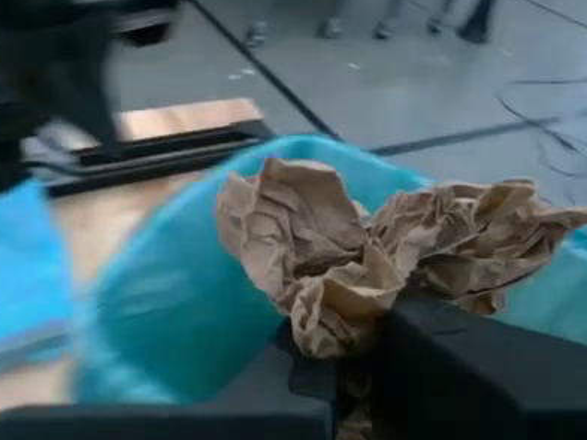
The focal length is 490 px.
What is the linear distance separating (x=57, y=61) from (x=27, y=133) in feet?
1.02

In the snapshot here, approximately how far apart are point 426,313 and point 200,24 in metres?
3.39

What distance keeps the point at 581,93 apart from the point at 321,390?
379.8 cm

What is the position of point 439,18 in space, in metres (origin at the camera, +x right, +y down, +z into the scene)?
(1.140, -1.569, 3.735)

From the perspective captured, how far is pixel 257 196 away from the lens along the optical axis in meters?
0.10

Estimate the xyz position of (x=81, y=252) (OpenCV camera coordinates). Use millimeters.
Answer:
(-247, 38, 560)

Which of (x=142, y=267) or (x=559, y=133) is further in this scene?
(x=559, y=133)

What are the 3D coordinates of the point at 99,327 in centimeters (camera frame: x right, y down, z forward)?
(-6.8, 3.7, 16.8)

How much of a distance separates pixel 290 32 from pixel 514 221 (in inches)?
135.71

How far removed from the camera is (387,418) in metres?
0.06

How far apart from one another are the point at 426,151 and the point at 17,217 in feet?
6.89

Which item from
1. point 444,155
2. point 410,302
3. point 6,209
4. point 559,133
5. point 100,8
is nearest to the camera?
point 410,302

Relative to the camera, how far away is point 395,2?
3.39 meters

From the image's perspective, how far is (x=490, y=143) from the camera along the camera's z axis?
253.8 cm

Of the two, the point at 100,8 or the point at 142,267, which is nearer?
the point at 142,267

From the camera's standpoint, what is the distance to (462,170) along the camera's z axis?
2298 mm

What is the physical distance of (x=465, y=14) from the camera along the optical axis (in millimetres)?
3924

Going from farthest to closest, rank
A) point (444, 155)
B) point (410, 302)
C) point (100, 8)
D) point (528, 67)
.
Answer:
point (528, 67) → point (444, 155) → point (100, 8) → point (410, 302)

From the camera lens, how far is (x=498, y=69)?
333.8 centimetres

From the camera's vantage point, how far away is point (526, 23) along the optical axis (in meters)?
4.13

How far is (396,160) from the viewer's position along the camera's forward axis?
7.480 ft

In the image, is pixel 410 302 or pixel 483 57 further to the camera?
pixel 483 57

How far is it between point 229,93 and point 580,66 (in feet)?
8.94
